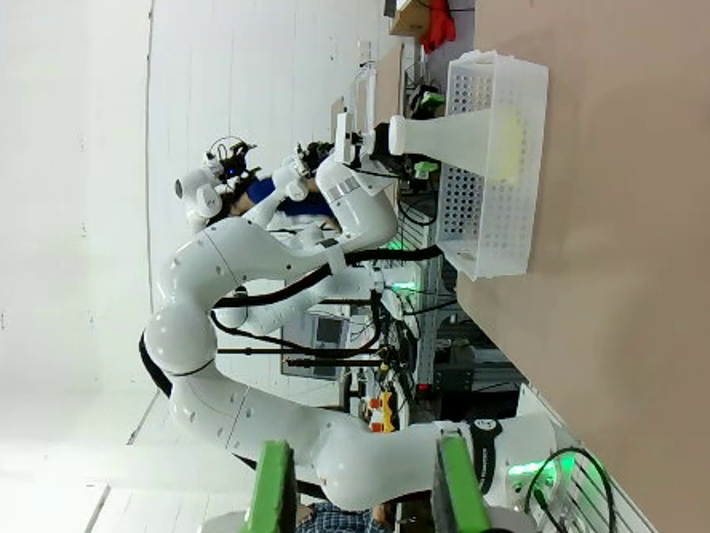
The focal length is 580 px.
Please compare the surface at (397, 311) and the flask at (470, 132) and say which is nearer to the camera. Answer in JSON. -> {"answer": "flask at (470, 132)"}
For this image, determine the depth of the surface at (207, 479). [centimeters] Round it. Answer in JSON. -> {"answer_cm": 389}
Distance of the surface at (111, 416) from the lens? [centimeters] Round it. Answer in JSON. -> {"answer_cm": 447}
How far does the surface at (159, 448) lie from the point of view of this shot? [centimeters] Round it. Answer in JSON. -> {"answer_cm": 415}
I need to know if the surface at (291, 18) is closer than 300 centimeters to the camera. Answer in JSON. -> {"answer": false}
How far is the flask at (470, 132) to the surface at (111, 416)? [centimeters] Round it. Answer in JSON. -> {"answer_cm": 452}
